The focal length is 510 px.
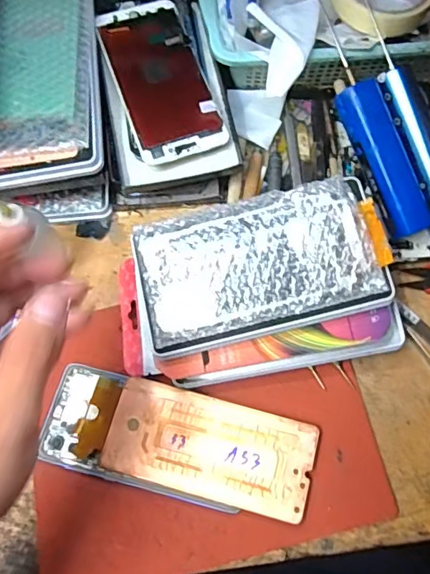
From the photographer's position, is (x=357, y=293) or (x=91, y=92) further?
(x=91, y=92)

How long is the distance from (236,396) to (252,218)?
0.458ft

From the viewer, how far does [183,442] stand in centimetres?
38.8

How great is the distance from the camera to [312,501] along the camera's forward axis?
377 millimetres

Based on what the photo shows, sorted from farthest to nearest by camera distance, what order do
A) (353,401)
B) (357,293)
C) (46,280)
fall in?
(353,401), (357,293), (46,280)

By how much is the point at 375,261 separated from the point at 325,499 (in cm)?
17.7

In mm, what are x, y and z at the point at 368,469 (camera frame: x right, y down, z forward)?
(115, 136, 385)

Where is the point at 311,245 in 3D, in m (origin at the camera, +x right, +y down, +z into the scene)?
(0.070, -0.031, 0.366)

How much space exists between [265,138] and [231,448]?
0.882 feet

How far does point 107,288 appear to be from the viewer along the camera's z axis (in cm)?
44.6

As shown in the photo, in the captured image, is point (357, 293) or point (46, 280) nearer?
point (46, 280)

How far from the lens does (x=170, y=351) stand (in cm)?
37.4

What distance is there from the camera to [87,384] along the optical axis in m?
0.415

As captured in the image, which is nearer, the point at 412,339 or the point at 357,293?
the point at 357,293

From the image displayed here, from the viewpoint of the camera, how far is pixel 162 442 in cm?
39.0

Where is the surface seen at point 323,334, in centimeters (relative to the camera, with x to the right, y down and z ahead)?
(8.1, 3.5, 37.6)

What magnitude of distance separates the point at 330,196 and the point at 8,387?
0.807 ft

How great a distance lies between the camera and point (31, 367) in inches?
9.39

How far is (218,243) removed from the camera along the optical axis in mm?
372

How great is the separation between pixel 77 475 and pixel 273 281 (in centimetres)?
20.3

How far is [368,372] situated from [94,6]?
39.3 centimetres

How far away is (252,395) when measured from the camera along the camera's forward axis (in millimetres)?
404

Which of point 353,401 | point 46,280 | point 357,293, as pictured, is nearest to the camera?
point 46,280
